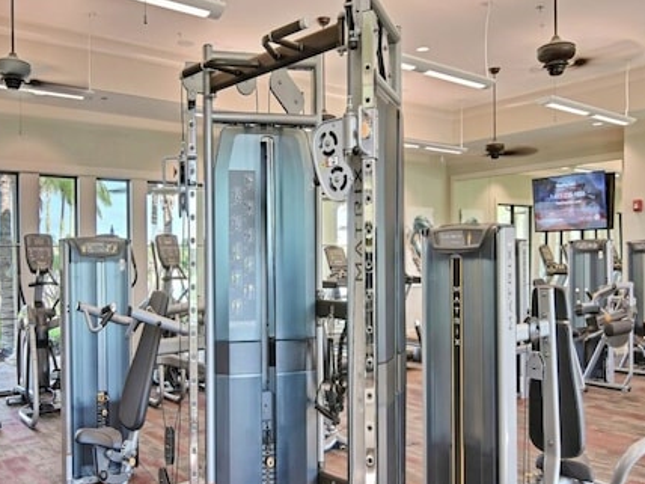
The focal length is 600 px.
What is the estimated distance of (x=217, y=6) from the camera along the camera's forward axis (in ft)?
13.6

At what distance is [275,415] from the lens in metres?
2.57

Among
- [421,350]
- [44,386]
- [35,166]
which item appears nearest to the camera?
[421,350]

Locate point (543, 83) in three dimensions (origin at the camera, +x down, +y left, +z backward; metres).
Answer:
(-2.17, -3.01, -8.66)

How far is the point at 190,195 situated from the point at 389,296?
1.10 metres

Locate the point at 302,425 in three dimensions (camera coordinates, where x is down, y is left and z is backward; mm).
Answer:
(808, 92, -2615)

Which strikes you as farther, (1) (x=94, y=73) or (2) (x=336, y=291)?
(1) (x=94, y=73)

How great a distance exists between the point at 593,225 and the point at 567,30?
3.76m

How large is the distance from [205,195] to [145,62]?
15.8 ft

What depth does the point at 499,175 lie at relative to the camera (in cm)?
1156

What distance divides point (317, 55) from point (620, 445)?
162 inches

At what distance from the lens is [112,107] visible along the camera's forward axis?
703cm

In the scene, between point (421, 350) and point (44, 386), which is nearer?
point (421, 350)

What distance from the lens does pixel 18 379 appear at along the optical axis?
6.43 m

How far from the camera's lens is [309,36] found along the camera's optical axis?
2.38 metres

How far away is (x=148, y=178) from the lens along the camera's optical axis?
7.63 meters

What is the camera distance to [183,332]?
3.03m

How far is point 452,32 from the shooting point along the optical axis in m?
6.62

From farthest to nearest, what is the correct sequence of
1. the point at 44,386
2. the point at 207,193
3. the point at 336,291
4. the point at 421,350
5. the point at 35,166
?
the point at 35,166
the point at 44,386
the point at 336,291
the point at 421,350
the point at 207,193

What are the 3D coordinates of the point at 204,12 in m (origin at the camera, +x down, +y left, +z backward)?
(-1.60, 0.83, -4.21)

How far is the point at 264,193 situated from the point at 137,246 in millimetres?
5468

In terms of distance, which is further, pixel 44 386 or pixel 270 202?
pixel 44 386

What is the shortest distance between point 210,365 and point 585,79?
771 centimetres
